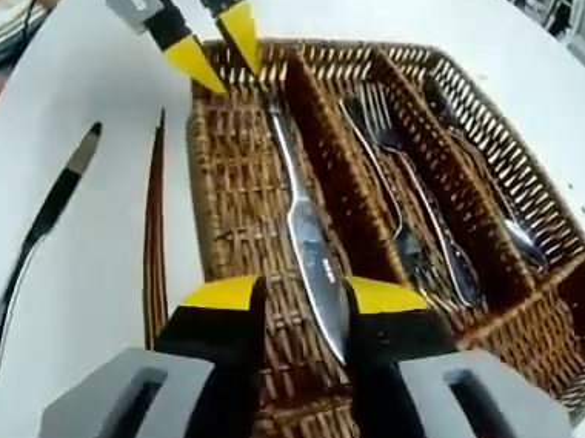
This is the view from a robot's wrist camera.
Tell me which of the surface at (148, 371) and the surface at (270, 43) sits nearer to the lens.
surface at (148, 371)
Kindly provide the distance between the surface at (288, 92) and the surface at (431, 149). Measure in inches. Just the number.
4.9
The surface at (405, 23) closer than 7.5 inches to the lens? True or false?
false
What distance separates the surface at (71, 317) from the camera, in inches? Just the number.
6.0
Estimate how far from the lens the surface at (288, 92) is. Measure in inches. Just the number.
10.0
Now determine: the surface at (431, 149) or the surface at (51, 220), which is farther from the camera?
surface at (431, 149)
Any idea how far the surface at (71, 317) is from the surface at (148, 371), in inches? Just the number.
5.3
